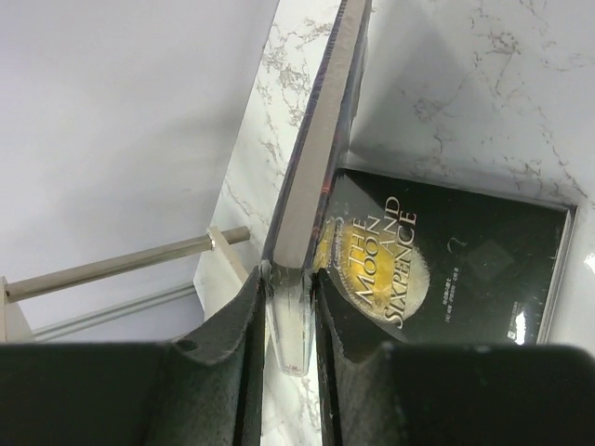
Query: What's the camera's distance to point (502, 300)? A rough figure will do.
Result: 23 cm or so.
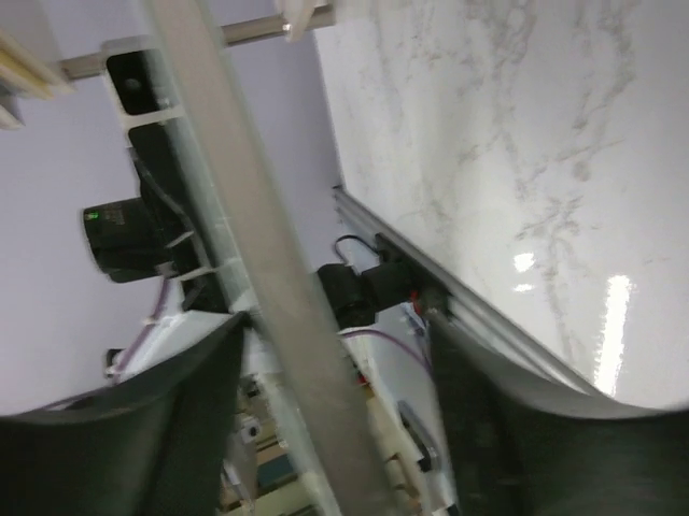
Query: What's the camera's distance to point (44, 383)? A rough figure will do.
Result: 81 cm or so.
